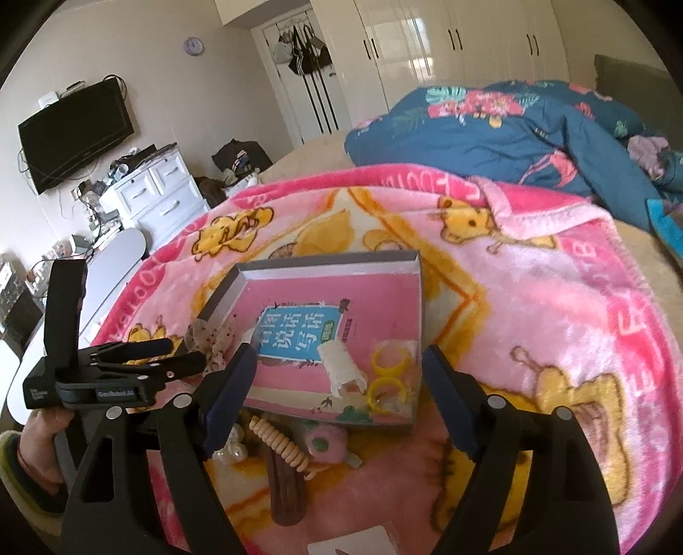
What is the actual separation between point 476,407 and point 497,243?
1.128 feet

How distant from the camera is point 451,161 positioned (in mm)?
442

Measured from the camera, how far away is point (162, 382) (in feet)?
0.476

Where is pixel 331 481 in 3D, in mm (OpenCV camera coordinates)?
(-8, 177, 182)

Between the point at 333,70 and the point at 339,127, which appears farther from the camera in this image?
the point at 339,127

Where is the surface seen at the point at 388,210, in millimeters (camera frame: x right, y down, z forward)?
(96, -138, 494)

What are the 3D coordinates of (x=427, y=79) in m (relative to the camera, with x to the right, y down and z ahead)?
(0.810, -1.870, 1.794)

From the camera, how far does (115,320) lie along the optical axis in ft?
1.430

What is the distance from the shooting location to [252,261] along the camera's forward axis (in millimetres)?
423

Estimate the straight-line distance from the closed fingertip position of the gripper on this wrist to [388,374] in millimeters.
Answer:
131

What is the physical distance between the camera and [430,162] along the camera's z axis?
0.467 metres

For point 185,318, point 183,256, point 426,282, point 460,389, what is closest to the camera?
point 460,389

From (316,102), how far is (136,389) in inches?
137.41

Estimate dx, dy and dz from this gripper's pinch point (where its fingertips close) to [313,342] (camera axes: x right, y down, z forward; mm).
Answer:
(-32, 37, 181)

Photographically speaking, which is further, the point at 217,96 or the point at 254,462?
the point at 217,96

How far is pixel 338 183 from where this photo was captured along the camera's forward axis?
2.018 feet

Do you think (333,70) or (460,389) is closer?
(460,389)

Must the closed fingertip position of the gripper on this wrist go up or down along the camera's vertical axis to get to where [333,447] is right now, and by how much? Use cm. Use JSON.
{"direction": "down", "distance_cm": 10.1}

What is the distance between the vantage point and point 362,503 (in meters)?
0.160

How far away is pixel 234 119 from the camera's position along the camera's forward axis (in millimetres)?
2137

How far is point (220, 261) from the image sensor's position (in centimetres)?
52.7

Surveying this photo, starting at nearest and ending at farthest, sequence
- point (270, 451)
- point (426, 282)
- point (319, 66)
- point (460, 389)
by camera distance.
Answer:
point (460, 389) < point (270, 451) < point (426, 282) < point (319, 66)

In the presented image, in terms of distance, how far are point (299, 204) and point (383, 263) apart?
0.332 m

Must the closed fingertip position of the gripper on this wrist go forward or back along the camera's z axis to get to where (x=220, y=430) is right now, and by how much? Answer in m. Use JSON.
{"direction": "back", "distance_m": 0.059}

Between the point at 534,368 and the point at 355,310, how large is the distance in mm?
227

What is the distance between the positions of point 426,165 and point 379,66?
7.319 ft

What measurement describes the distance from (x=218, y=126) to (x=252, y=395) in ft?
8.328
